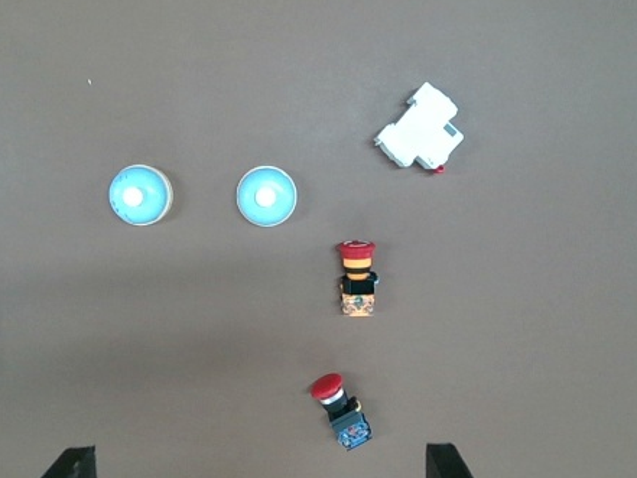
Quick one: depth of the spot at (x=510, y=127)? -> ~60.1 cm
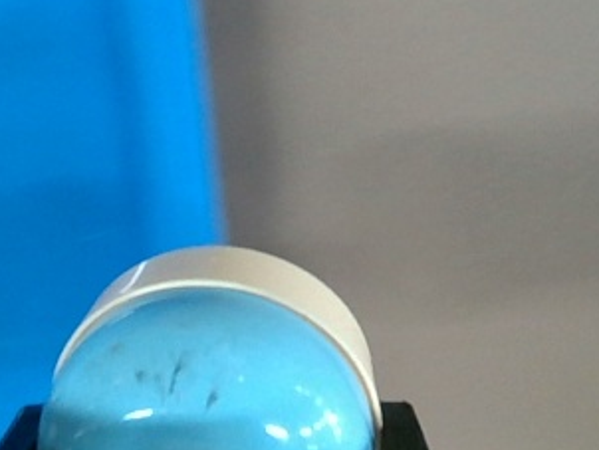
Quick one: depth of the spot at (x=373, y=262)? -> ~25.6 cm
